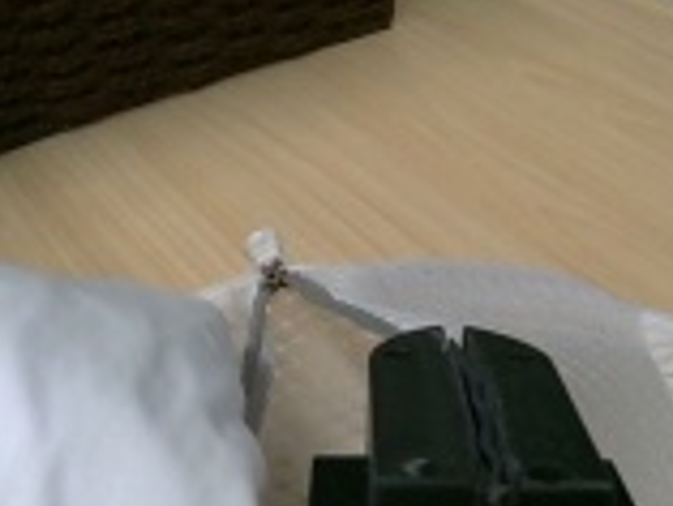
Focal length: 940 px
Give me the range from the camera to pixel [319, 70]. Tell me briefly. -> Depth: 43.8 cm.
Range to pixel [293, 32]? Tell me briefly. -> Close to 43.9 cm.
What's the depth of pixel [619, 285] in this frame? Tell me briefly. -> About 32.2 cm.
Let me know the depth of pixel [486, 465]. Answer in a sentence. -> I'd estimate 8.2 cm.
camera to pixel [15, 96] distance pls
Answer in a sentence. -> It's about 37.9 cm away.
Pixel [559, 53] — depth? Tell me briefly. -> 44.8 cm from the camera.
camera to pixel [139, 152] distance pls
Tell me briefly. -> Depth: 39.0 cm.
